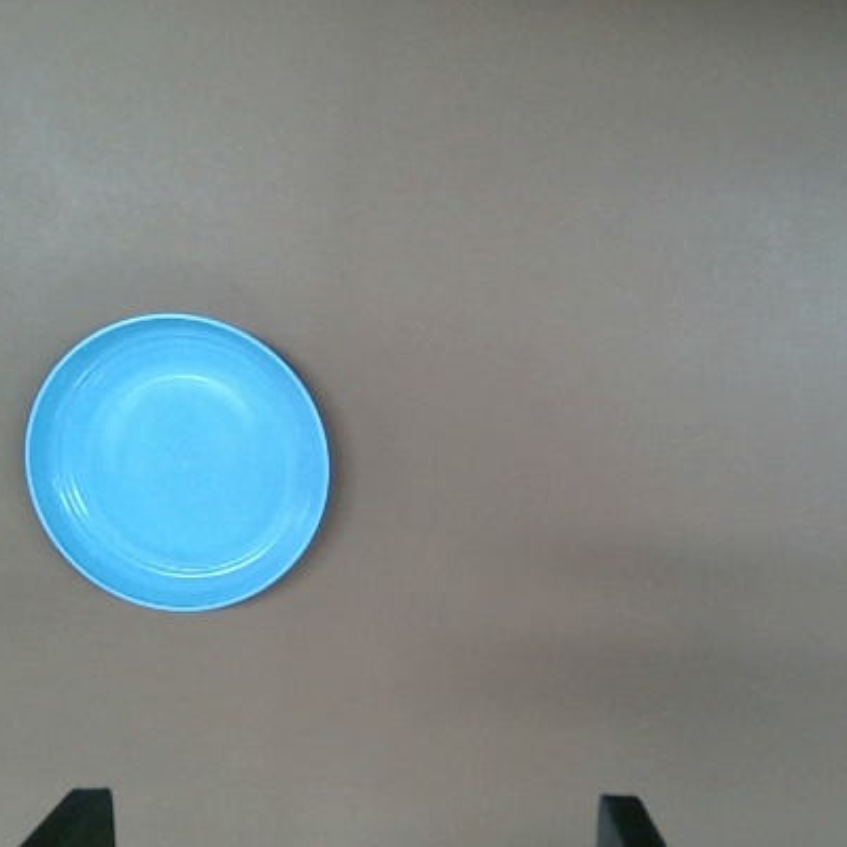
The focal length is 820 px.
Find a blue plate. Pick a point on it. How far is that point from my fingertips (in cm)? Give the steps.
Where the fingertips would meet: at (363, 809), depth: about 16.4 cm
Blue plate: at (179, 465), depth: about 55.2 cm
Ahead = object depth - fingertip depth = 55.2 - 16.4 = 38.8 cm
Right of the fingertips: about -14.9 cm
Down from the fingertips: about -9.0 cm
Straight-line distance = sqrt(ahead^2 + right^2 + down^2) = sqrt(38.8^2 + (-14.9)^2 + (-9.0)^2) = 42.5 cm
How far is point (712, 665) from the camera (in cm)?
59.8
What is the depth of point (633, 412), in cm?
56.3
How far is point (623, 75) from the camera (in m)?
0.52
